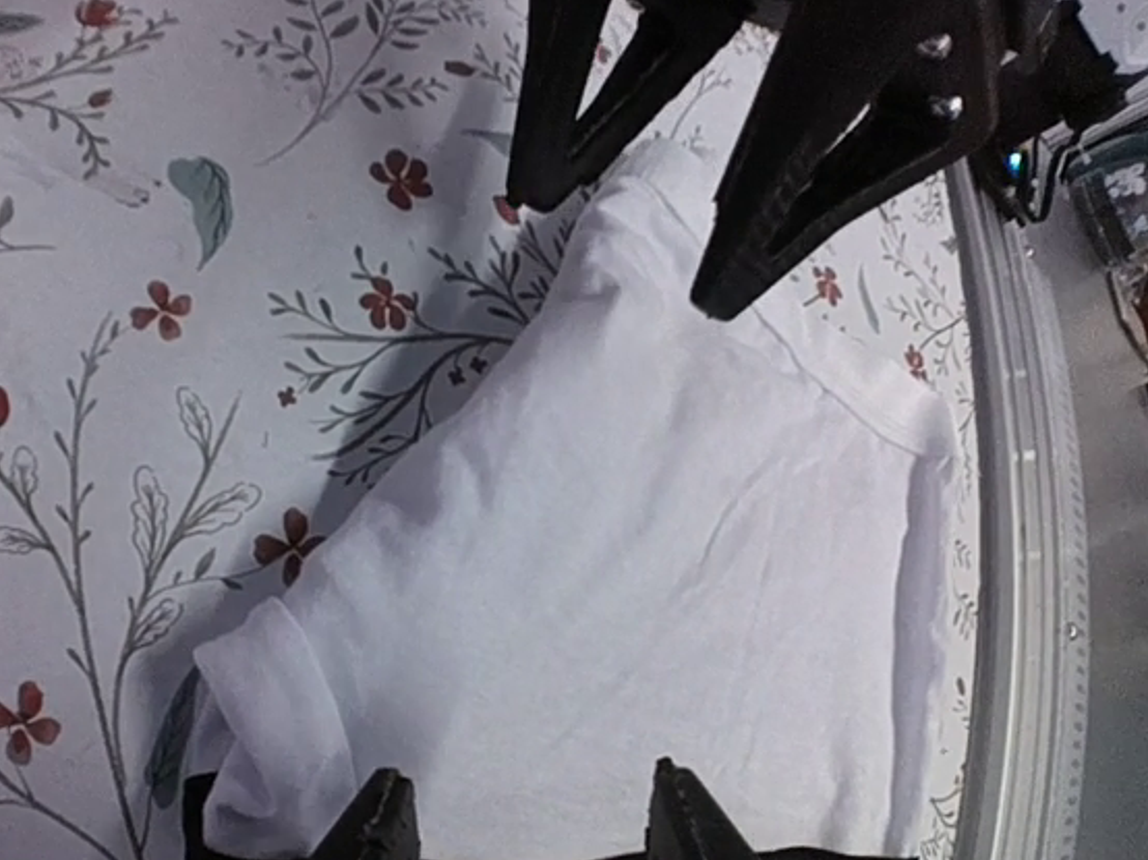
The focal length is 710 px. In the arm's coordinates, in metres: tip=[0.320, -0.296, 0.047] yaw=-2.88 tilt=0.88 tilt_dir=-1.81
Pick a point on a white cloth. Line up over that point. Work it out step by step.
White cloth: at (666, 546)
Going straight down, the gripper lands at: (446, 768)
Gap right in the image ≈ 0.055 m
Gap up in the image ≈ 0.046 m
Image right, in the arm's axes = (cos(yaw), sin(yaw)) = (cos(-2.88), sin(-2.88)) = (-0.966, -0.259)
Image up, in the arm's axes = (-sin(yaw), cos(yaw)) = (0.259, -0.966)
Move = gap right · image right + gap up · image up = 0.055 · (-0.966, -0.259) + 0.046 · (0.259, -0.966) = (-0.041, -0.059) m
Goal = tip + move = (0.320, -0.296) + (-0.041, -0.059) = (0.279, -0.355) m
Distance to move = √((-0.041)² + (-0.059)²) = 0.072 m
Lined up before moving (within 0.02 m)? 0.072 ≥ 0.02, so no
